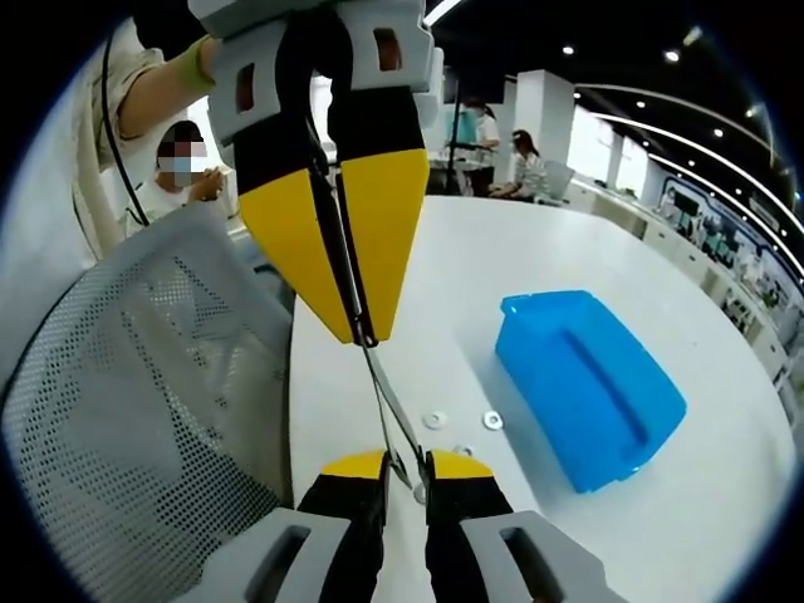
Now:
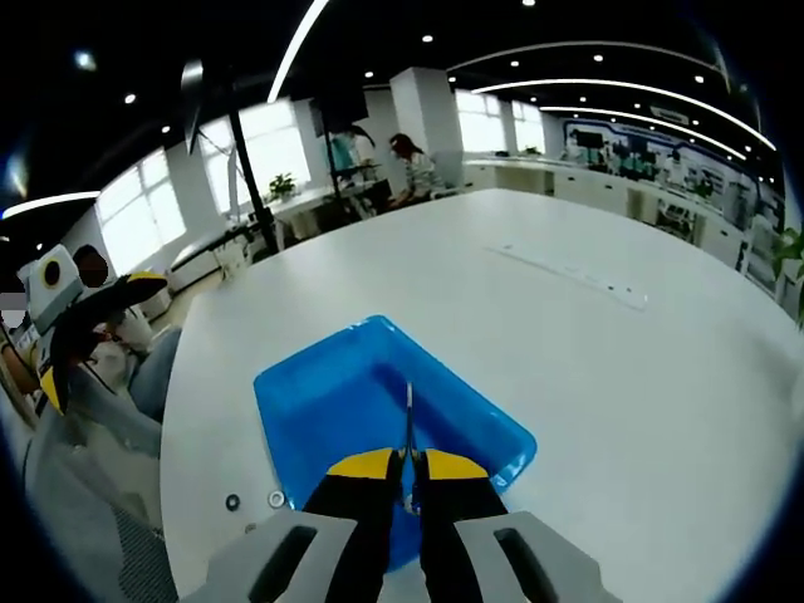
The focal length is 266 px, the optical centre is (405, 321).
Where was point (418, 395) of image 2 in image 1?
[601, 364]
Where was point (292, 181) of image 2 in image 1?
hidden
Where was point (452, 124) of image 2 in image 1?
[566, 138]
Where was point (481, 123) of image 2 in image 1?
[591, 147]
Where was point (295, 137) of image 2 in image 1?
hidden
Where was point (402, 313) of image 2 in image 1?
hidden
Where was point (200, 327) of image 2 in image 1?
hidden
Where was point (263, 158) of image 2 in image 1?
hidden
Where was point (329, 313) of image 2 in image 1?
[503, 271]
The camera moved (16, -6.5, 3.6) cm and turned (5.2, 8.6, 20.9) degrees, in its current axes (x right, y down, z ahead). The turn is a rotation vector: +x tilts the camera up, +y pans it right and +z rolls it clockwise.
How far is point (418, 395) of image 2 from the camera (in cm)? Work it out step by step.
Same point in image 1: (601, 364)
Lens distortion: too large to triangulate
Depth by eye: about 20.5 cm
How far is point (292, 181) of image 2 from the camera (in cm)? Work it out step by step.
Same point in image 1: hidden, so can't triangulate
Depth by eye: about 263.5 cm
